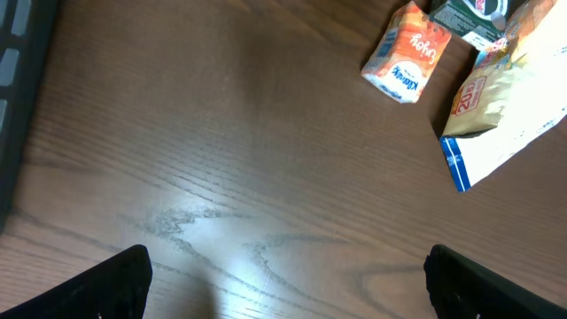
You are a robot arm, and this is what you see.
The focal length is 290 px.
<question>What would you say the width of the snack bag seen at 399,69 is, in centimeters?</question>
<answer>5.2 centimeters.</answer>
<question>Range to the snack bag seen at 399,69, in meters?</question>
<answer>0.247 meters.</answer>
